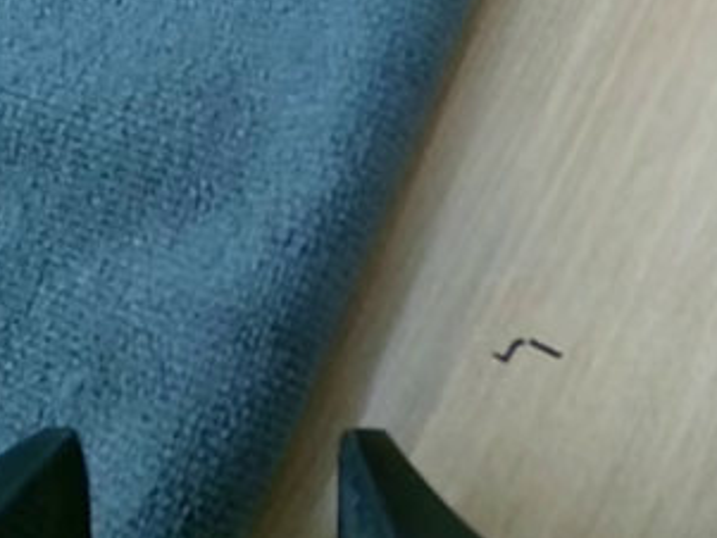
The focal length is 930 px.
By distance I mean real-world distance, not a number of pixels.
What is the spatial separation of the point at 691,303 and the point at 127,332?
0.088m

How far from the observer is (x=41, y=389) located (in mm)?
155

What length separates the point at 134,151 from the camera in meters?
0.162

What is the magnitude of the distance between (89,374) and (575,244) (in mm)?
81

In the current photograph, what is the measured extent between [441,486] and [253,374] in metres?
0.032

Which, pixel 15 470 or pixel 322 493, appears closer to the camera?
pixel 15 470

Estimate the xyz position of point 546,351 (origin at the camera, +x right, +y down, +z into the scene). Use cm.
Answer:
(2.8, 1.2, 13.9)

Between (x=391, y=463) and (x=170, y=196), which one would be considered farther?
(x=170, y=196)

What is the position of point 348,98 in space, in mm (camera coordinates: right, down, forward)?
(-2, -28, 148)

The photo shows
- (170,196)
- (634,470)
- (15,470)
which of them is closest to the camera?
(15,470)

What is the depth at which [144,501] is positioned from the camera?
13.6 cm

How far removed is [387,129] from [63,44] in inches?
2.73

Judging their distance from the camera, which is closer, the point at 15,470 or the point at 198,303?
the point at 15,470

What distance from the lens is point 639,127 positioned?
14.4cm

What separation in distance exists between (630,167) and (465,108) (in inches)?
1.10

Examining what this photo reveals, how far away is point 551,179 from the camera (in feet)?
0.477

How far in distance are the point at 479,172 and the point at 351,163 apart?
0.069ft

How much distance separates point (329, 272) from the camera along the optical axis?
0.141 metres

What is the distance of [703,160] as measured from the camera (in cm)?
14.1

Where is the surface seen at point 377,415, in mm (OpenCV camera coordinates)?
(3, 22, 142)

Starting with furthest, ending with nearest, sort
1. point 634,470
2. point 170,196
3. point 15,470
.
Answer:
point 170,196, point 634,470, point 15,470

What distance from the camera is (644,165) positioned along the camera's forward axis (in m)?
0.143

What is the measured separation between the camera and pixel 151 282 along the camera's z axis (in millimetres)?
154
